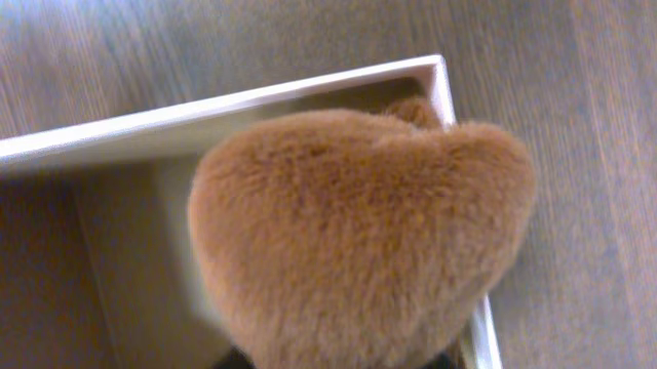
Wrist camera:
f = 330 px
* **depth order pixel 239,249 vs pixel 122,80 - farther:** pixel 122,80
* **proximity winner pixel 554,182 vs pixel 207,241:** pixel 207,241
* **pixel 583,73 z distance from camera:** 8.3 in
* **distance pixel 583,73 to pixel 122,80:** 11.2 in
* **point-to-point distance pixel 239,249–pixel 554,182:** 8.6 in
